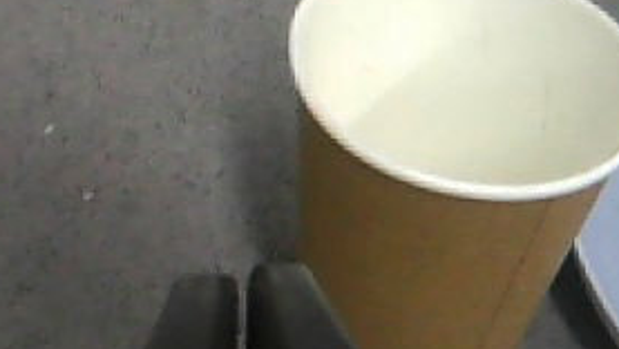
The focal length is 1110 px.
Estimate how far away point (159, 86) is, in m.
0.45
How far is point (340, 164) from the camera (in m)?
0.26
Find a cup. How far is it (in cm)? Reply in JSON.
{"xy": [474, 99], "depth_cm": 31.8}
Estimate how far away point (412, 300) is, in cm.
27.8
